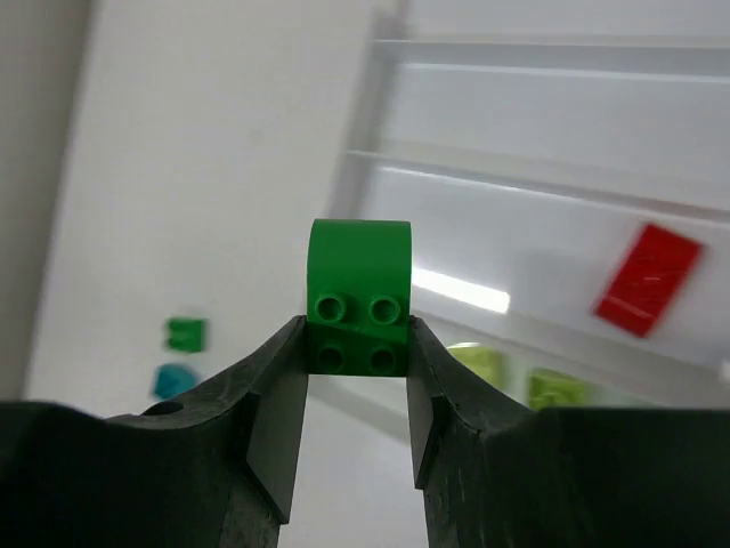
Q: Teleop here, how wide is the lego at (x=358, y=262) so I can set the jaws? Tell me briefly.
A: The lego at (x=358, y=262): about 3cm.
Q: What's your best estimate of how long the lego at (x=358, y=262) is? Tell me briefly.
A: 5cm.
